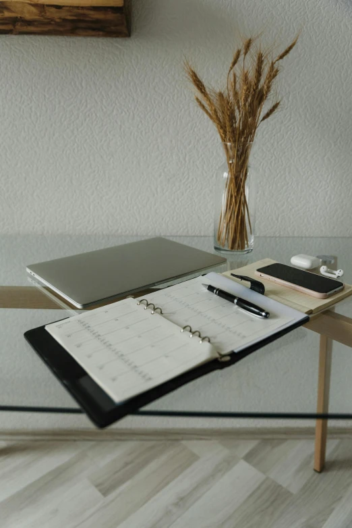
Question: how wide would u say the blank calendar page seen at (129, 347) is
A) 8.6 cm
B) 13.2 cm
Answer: B) 13.2 cm

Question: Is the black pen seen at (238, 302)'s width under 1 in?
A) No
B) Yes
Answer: B) Yes

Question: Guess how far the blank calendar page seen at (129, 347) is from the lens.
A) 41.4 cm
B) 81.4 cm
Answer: B) 81.4 cm

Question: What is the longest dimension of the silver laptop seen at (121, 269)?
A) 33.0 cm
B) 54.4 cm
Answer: A) 33.0 cm

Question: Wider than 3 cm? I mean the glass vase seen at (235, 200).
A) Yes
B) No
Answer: A) Yes

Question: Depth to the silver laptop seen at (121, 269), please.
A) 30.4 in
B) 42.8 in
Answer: B) 42.8 in

